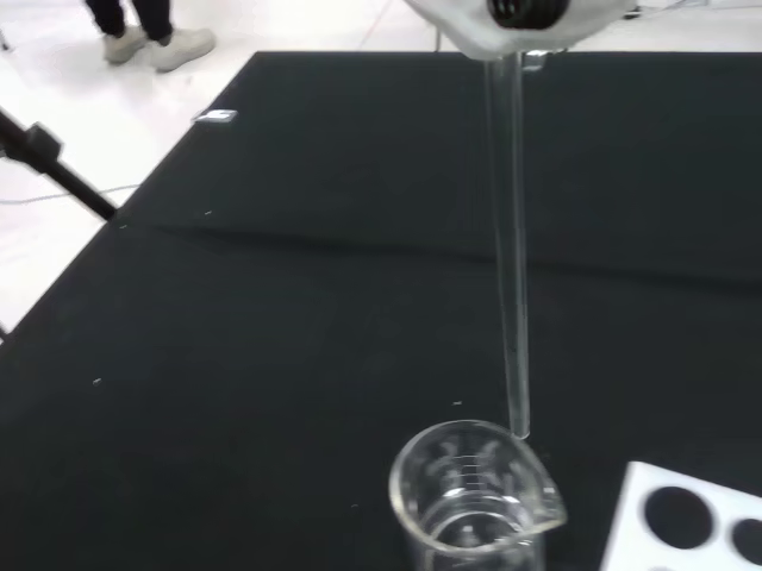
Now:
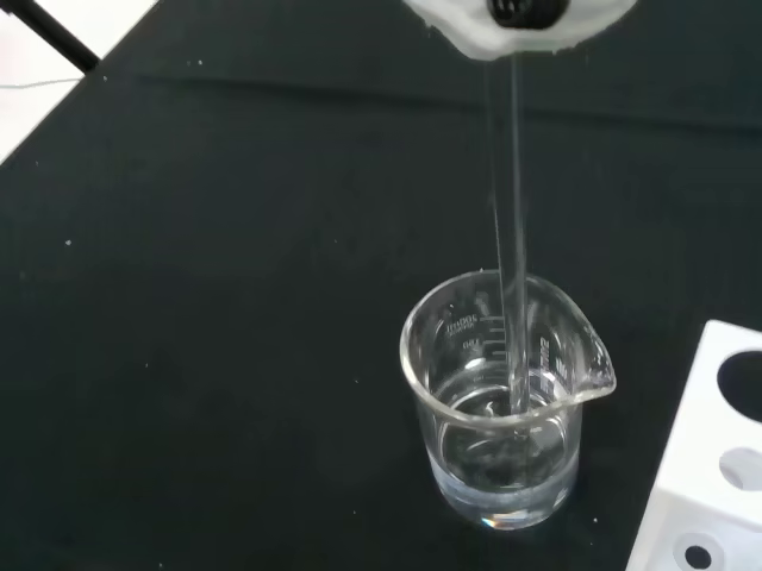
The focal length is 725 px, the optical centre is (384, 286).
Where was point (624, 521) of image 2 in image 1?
out of view
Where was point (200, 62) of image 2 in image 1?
[210, 212]
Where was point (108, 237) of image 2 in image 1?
[132, 375]
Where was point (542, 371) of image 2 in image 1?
[508, 498]
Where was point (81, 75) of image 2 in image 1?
[102, 222]
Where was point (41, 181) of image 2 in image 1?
[70, 324]
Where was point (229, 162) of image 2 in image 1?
[237, 305]
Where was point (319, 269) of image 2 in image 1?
[318, 403]
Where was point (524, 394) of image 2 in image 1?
[496, 517]
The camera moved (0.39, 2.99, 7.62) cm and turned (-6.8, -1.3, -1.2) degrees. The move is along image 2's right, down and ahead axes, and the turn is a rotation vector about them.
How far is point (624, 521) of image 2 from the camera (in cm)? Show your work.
In image 1: out of view, so can't triangulate
Depth by eye: about 31.1 cm
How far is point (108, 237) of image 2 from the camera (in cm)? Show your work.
In image 1: (132, 375)
Lens distortion: small
Corrected for the turn = (132, 375) rotated by (6.8, 1.3, 1.2) degrees = (151, 283)
Disparity in y = 283 - 237 = 46 px
Pixels from centre = 283 - 286 = -3 px
Depth = (focal length * move down - pixels from centre * move ahead) / disparity = (725 * 2.99 - (-3) * 7.62) / 46 = (2167.75 - (-22.86)) / 46 = 2190.61 / 46 = 47.6 cm
